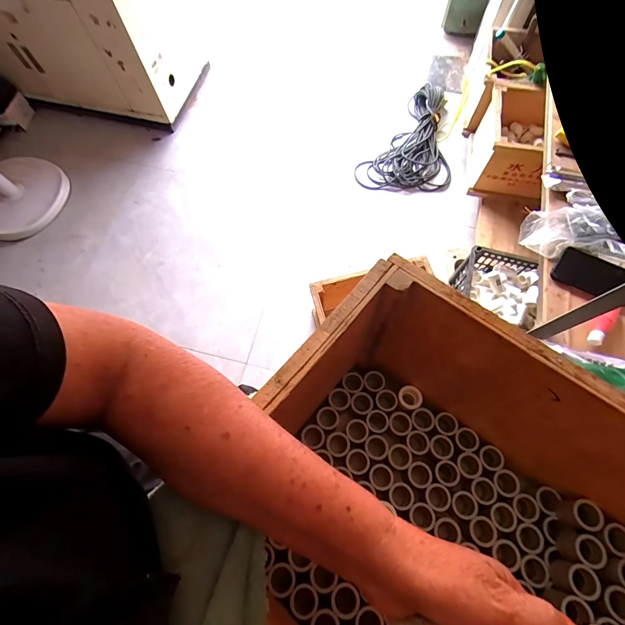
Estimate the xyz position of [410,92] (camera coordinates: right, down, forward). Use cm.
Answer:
(62.6, -141.2, 219.8)

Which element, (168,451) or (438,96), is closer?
(168,451)

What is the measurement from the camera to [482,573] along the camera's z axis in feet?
0.648

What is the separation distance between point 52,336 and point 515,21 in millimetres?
1965

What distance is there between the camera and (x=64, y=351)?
0.650 ft

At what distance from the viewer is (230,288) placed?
4.995 ft

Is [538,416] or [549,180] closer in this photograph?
[538,416]

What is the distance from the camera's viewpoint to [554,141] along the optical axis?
0.921 meters

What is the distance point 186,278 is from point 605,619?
1536 millimetres

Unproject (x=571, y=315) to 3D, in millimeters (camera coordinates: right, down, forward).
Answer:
(490, 6, 649)

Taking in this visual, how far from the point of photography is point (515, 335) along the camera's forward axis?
317 millimetres

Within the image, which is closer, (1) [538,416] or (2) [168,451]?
(2) [168,451]

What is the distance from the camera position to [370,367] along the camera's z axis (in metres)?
0.539

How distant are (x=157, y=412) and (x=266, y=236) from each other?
153.0cm

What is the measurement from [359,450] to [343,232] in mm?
1595

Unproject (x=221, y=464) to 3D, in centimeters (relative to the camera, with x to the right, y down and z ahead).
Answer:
(-5.6, 9.3, 21.0)

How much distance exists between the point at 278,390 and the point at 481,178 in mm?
1391

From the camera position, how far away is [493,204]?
1.393 m

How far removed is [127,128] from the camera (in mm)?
1944

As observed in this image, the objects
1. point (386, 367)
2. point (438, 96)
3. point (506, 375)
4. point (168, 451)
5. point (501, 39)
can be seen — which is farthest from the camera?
point (438, 96)

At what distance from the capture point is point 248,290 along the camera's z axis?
157.3cm

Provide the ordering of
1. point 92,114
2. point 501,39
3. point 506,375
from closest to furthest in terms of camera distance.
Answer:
point 506,375
point 501,39
point 92,114

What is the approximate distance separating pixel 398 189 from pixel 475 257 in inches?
25.50
